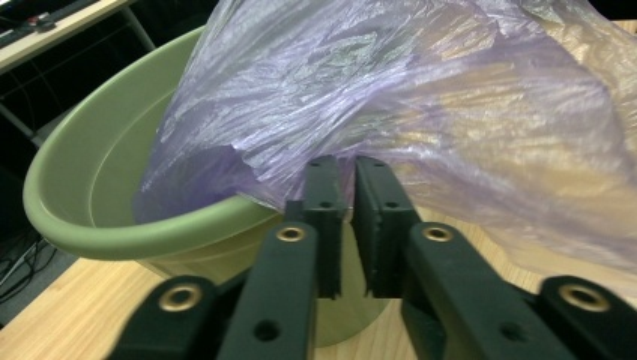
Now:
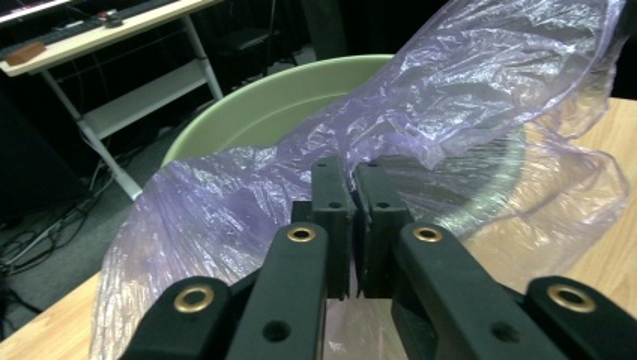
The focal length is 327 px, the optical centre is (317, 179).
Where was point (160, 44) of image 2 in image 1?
[105, 44]
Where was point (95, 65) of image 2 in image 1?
[38, 75]
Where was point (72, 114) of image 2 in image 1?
[24, 132]
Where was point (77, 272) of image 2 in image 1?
hidden
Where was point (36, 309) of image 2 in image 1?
hidden
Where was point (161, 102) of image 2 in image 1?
hidden
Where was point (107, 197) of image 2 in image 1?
hidden
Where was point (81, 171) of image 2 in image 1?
hidden
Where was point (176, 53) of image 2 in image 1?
[125, 51]
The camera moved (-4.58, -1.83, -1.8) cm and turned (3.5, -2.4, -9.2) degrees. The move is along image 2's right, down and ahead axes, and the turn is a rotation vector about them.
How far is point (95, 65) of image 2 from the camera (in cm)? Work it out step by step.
Same point in image 1: (38, 75)
Lens distortion: small
Without the rotation = (38, 75) rotated by (-3.5, 2.4, 9.2) degrees = (84, 60)
Parallax in x = 84 - 95 = -11 px
Pixels from centre = 84 - 317 = -233 px
Depth = (focal length · move right - pixels from centre · move ahead) / parallax = (327 · (-4.58) - (-233) · (-1.8)) / (-11) = (-1497.66 - 419.4) / (-11) = -1917.06 / (-11) = 174.3 cm
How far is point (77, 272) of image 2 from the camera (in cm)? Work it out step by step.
Same point in image 1: hidden, so can't triangulate
Depth ≈ 135.3 cm
